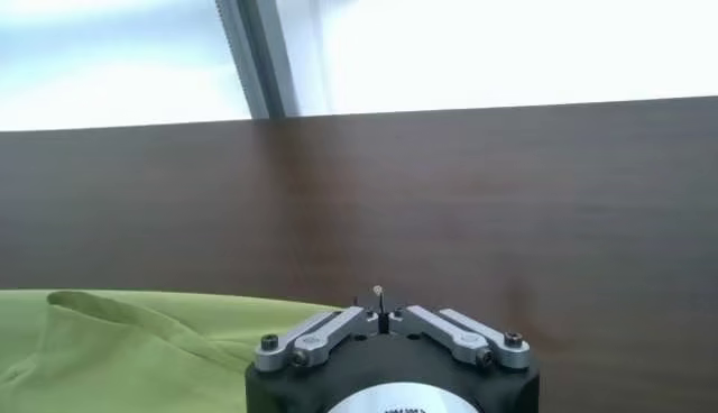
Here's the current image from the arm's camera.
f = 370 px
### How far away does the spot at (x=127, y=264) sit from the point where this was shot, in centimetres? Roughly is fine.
About 33 cm.

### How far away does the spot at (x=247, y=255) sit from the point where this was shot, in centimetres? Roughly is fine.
About 32 cm.

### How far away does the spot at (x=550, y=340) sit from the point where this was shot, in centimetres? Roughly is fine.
About 23 cm.

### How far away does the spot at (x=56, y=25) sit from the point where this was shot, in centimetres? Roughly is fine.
About 68 cm.

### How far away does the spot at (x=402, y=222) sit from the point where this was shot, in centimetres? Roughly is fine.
About 33 cm.

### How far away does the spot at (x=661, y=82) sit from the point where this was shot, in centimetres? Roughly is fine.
About 60 cm.

